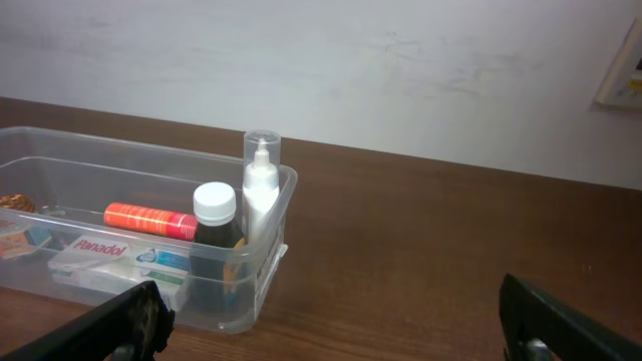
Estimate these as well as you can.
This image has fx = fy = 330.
> Along the viewing direction, how far away is the container located at 78,171 in inches?
14.2 inches.
> Based on this wrist cam shot, is the container located at 78,171 left of where the TCP is now? (Y/N)
Y.
